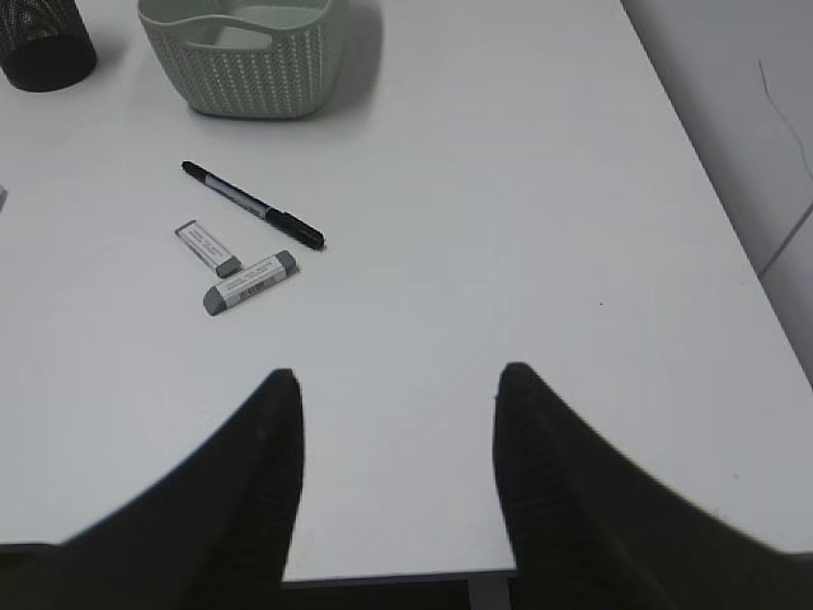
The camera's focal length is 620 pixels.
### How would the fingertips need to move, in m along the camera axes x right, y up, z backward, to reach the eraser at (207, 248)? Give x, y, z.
(-0.136, 0.048, -0.306)

